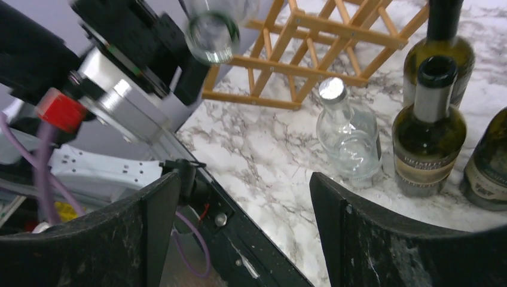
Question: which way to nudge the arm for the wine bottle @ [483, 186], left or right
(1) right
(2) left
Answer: (1)

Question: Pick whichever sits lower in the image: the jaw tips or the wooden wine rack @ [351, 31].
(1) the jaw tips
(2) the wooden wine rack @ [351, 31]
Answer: (1)

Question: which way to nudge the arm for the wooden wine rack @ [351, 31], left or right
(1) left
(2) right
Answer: (2)

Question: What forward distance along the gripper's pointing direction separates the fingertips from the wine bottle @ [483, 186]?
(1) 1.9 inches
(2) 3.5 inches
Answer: (2)

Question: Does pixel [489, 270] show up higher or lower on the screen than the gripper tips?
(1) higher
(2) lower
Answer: (2)

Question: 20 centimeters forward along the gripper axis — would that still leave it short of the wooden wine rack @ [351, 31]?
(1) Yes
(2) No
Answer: (1)

